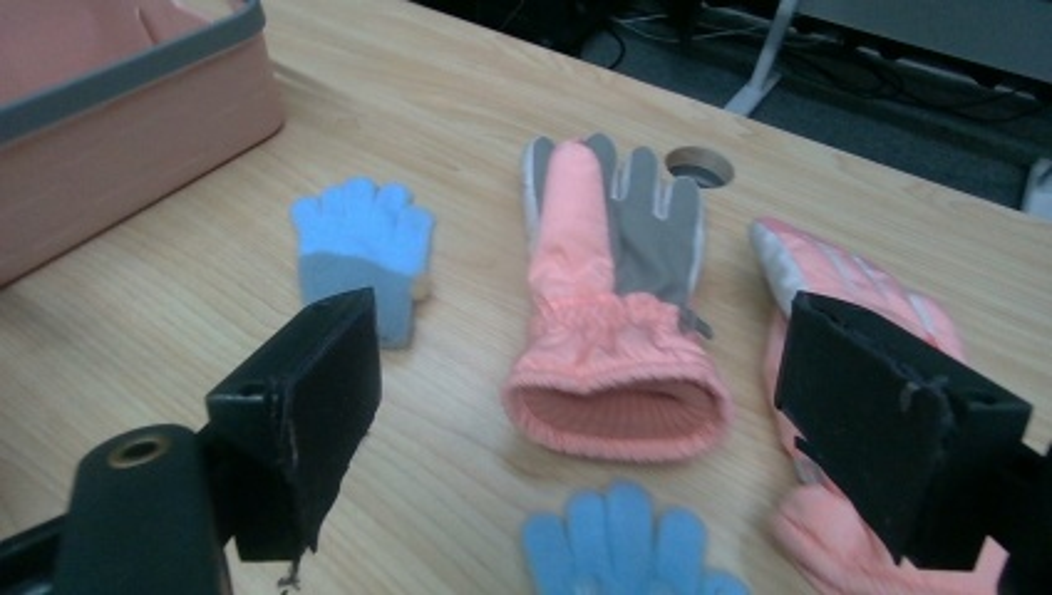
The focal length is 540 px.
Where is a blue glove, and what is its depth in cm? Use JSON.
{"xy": [596, 554], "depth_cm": 21.5}
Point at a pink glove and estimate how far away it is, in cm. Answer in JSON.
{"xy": [837, 551], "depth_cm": 19.5}
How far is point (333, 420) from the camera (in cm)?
7.5
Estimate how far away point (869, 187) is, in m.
0.383
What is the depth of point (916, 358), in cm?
7.0
